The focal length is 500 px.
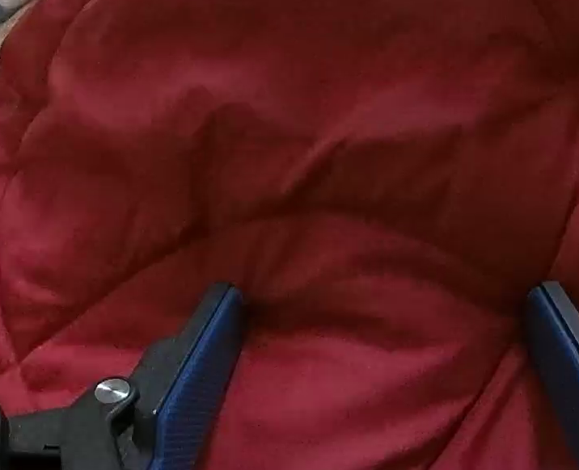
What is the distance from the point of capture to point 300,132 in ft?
0.385

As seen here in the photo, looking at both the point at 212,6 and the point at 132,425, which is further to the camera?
the point at 212,6

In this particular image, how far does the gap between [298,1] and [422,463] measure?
0.119 meters

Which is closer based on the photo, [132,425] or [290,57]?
[132,425]

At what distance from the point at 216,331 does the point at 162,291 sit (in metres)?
0.031

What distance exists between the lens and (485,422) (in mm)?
99

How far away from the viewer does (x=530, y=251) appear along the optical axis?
0.106m

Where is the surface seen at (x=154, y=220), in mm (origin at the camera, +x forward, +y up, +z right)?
(132, 3, -37)

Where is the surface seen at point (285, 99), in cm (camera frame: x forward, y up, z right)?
(12.0, 3.3, -0.2)

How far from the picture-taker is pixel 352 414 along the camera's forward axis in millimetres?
102

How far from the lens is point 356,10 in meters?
0.119

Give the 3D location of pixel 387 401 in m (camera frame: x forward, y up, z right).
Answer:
(0.102, -0.036, 0.020)

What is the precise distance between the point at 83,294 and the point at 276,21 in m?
0.095

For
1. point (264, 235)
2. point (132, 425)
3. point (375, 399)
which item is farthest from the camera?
point (264, 235)

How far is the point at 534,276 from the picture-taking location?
10.7cm

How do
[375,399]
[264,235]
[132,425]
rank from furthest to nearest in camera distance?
1. [264,235]
2. [375,399]
3. [132,425]

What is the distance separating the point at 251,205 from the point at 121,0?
78mm

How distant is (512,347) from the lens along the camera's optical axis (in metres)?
0.107

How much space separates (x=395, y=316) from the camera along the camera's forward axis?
4.27 inches

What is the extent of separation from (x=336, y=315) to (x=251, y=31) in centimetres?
7.7

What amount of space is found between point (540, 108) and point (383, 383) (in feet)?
0.248

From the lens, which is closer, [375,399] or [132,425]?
[132,425]

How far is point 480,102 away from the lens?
0.109m
